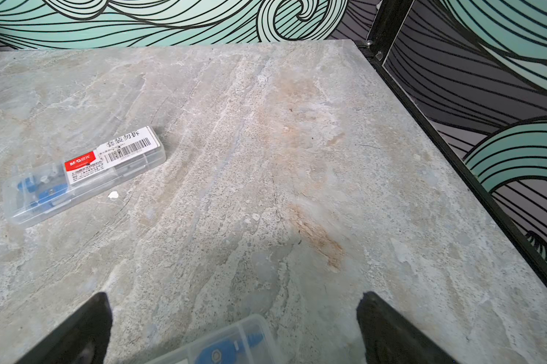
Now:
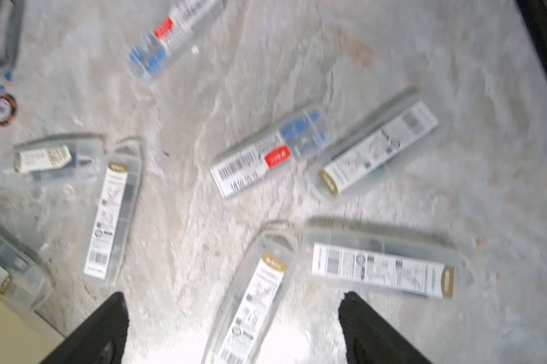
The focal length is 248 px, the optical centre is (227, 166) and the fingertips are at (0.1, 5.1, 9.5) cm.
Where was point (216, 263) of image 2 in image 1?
out of view
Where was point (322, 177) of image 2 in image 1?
out of view
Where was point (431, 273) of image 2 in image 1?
out of view
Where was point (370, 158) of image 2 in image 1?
out of view
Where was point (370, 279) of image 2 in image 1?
out of view
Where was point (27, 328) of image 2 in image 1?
out of view
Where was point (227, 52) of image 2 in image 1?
[153, 207]
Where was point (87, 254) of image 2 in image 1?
out of view
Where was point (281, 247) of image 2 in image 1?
out of view
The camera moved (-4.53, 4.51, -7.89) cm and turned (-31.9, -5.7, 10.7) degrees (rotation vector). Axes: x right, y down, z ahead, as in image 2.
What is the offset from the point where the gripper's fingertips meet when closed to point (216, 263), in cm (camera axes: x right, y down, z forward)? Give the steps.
Match in image 1: out of view, so can't triangulate
Estimated depth ≈ 25.2 cm
Right of the camera ≈ -1.1 cm
Down from the camera ≈ 9.2 cm
Offset = (right, down, depth) − fingertips = (-1.1, 9.2, 25.2) − (0.1, 5.1, 9.5) = (-1.2, 4.1, 15.7) cm
Between the fingers? no
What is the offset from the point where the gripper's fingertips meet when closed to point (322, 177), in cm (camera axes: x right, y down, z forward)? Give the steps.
Match in image 1: out of view, so can't triangulate
Estimated depth ≈ 23.4 cm
Right of the camera = (x − centre x) × depth / focal length = (322 − 227) × 23.4 / 248 = 9.0 cm
Down from the camera = (y − centre y) × depth / focal length = (177 − 166) × 23.4 / 248 = 1.0 cm
Offset = (right, down, depth) − fingertips = (9.0, 1.0, 23.4) − (0.1, 5.1, 9.5) = (8.9, -4.1, 13.9) cm
Between the fingers? no
